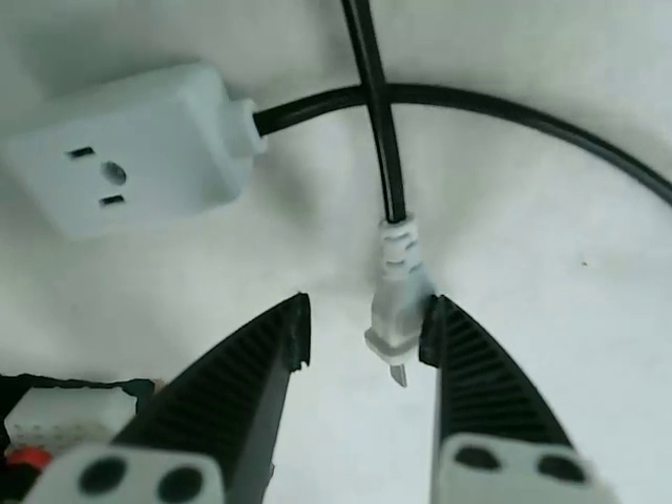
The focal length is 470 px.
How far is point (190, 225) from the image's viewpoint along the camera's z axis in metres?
0.141

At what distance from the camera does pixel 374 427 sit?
19.0cm

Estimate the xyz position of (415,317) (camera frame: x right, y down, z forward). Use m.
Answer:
(0.020, 0.019, 0.136)

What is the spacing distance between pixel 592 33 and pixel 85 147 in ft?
0.354

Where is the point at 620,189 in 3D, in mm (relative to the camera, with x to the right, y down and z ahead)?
(64, -15, 111)

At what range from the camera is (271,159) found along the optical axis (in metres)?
0.121

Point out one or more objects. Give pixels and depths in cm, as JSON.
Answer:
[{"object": "white two-prong plug", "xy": [397, 316], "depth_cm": 13.4}, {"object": "white outlet socket", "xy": [138, 147], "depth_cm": 10.3}]

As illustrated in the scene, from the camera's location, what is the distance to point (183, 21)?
3.99 inches

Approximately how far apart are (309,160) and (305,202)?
0.041 feet

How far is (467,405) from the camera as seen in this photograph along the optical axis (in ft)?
0.293

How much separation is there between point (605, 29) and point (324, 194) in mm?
70

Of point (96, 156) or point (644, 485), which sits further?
point (644, 485)

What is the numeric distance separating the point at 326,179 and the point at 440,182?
0.029 meters

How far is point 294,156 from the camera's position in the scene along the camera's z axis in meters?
0.119

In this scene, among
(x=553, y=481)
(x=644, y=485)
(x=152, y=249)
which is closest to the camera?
(x=553, y=481)

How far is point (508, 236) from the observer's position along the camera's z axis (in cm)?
12.2

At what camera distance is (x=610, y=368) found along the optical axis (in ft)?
0.475

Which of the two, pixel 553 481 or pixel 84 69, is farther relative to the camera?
pixel 84 69
